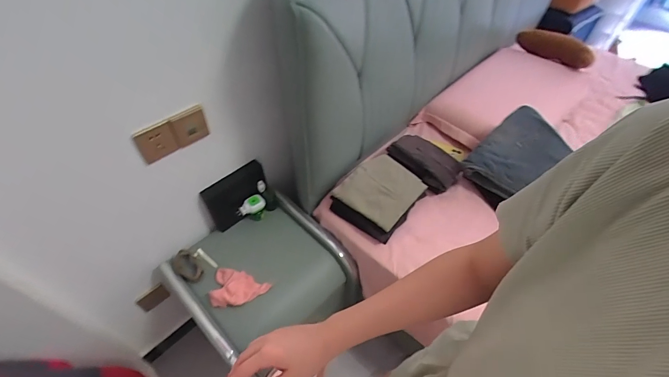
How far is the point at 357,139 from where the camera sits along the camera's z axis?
113.3 cm

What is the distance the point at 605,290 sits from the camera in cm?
20.7

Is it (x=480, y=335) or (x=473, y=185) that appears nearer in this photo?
(x=480, y=335)

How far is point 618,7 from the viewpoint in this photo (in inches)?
80.61

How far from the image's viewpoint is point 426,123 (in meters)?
1.24

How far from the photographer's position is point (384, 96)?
4.399 feet

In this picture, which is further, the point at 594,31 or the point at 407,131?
the point at 594,31

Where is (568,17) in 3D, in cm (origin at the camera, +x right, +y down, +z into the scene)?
(129.2, -94.4, 180.3)

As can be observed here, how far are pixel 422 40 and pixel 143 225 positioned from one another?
1.11m

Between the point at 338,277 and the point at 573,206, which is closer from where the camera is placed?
the point at 573,206

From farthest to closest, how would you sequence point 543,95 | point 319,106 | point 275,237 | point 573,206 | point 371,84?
point 543,95
point 371,84
point 275,237
point 319,106
point 573,206

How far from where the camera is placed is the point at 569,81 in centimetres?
140.7

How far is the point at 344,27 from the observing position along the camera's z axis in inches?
36.87

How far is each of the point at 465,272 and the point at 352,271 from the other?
668mm

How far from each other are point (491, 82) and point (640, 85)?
0.80 m

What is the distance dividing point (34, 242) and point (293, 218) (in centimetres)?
71.8

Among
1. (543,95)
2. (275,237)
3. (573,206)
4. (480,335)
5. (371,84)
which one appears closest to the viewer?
(573,206)

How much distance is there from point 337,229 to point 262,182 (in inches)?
11.56

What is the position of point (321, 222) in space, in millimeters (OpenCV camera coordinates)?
(-43, 112, 1061)

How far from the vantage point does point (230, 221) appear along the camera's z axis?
1.08 meters

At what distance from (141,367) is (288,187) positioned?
81.9 cm

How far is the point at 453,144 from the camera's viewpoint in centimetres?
118.3

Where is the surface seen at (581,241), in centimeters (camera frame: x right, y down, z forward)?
(17.0, 3.7, 22.5)
